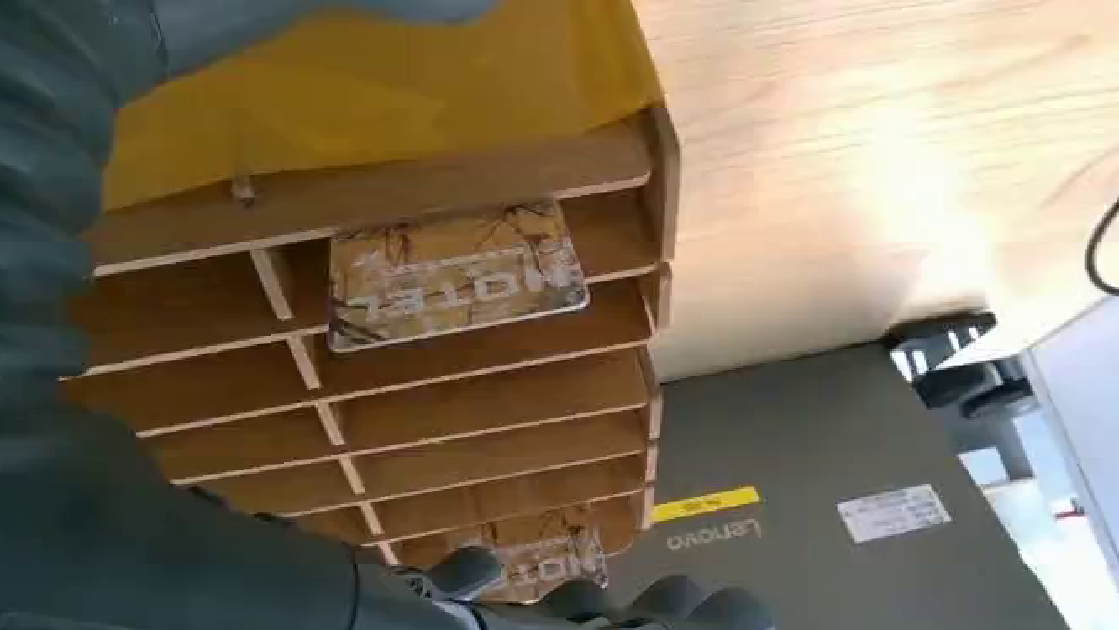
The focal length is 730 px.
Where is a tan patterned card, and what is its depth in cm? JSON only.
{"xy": [456, 274], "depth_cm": 16.2}
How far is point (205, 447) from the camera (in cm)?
22.4
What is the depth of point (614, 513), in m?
0.295
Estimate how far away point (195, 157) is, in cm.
16.7
